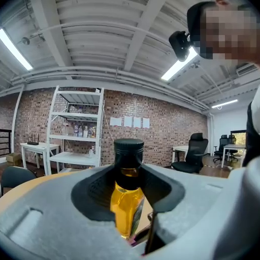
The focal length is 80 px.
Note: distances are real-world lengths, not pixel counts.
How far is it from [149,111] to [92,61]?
2.17 meters

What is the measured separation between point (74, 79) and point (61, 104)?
0.83 m

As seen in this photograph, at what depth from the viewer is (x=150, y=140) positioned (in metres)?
2.25

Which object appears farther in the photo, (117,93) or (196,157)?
(117,93)

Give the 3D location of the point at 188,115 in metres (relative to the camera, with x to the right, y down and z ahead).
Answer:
(2.583, -0.600, 2.888)

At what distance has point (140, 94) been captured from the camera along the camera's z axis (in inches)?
87.96

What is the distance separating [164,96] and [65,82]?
3.27 m

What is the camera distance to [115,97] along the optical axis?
2.00 m

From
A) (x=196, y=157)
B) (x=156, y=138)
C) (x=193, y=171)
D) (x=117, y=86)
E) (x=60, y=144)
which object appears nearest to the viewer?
(x=193, y=171)

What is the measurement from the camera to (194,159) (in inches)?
51.23

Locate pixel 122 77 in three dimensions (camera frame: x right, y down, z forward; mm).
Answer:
(-180, -1348, 1701)

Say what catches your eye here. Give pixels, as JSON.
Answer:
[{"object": "bottle", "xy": [127, 200]}]

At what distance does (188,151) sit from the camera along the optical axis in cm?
154.0

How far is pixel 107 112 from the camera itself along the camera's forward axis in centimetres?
190.9

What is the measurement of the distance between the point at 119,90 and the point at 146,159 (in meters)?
2.17

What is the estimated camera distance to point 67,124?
1228 millimetres

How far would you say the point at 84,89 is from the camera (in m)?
1.79

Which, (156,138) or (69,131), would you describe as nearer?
(69,131)
